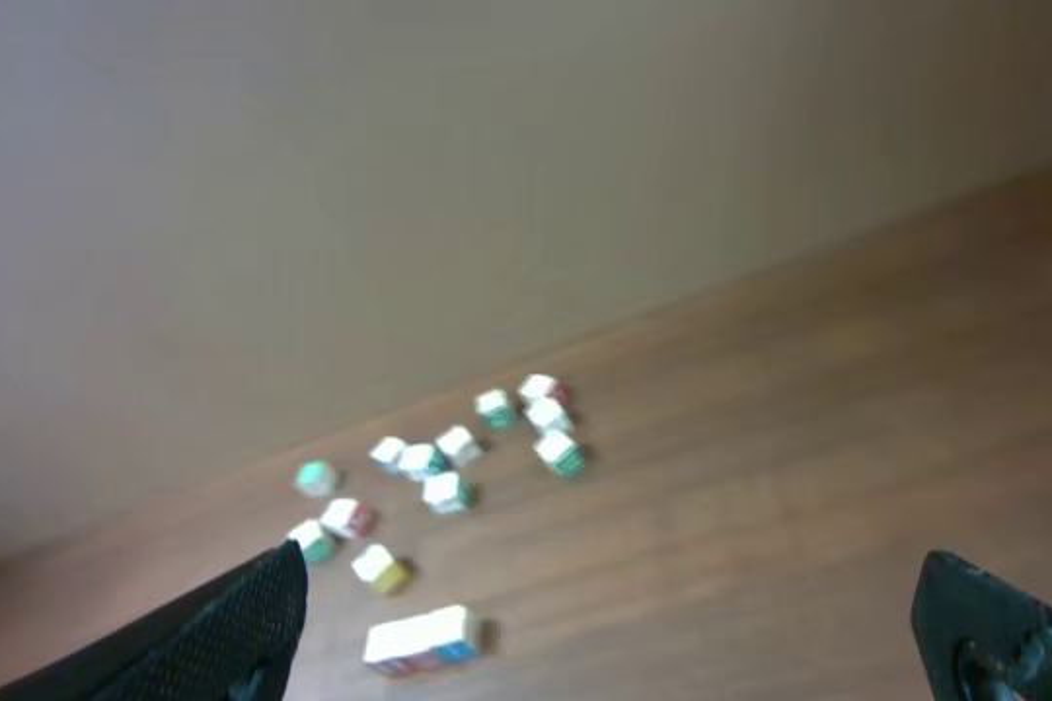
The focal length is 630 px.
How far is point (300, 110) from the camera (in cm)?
60.7
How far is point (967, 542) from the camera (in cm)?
45.8
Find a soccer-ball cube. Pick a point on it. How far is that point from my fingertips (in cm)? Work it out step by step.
Where the fingertips would meet: at (608, 580), depth ≈ 9.5 cm
Soccer-ball cube: at (349, 518), depth ≈ 67.6 cm
Ahead = object depth - fingertip depth = 67.6 - 9.5 = 58.1 cm
Right of the fingertips ≈ -27.8 cm
Down from the fingertips ≈ 14.8 cm
Straight-line distance = √(ahead² + right² + down²) = √(58.1² + (-27.8)² + 14.8²) = 66.1 cm
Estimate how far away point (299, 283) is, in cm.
71.8
